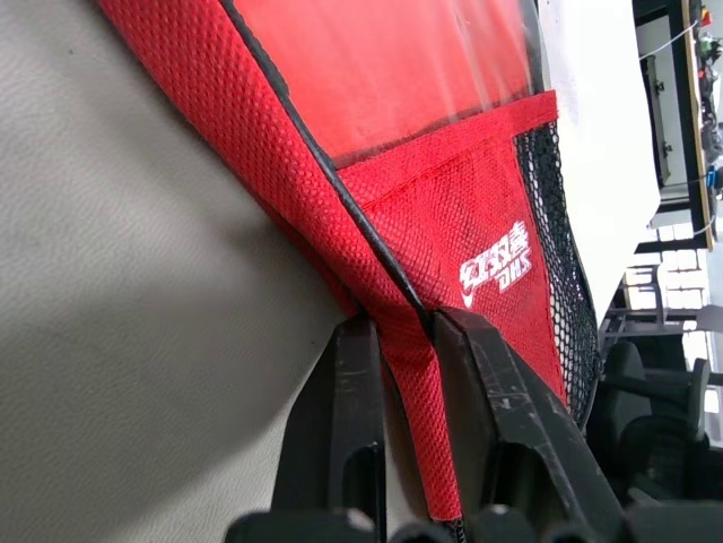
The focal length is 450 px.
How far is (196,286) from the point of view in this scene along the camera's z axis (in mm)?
84

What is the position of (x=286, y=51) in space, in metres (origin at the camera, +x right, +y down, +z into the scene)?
(-0.016, -0.046, 0.092)

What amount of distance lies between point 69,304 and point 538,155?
17.1 cm

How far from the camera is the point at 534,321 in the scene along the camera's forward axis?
16.7cm

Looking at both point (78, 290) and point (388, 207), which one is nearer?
point (78, 290)

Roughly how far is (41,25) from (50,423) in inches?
2.38

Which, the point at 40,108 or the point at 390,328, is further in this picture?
the point at 390,328

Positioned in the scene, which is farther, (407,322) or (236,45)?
(407,322)

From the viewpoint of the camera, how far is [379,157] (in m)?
0.105

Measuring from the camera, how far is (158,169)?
79mm

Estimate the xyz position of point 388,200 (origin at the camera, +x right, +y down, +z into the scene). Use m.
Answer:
(0.006, -0.016, 0.099)

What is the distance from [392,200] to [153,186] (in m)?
0.049

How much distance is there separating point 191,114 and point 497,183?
10.3 cm

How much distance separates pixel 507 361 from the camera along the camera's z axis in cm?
7.5

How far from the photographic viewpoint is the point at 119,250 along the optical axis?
0.075 metres

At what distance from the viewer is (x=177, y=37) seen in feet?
0.214

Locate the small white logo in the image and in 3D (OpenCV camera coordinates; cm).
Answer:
[498,258], at (4.5, -0.5, 14.5)

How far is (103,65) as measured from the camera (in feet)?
0.236
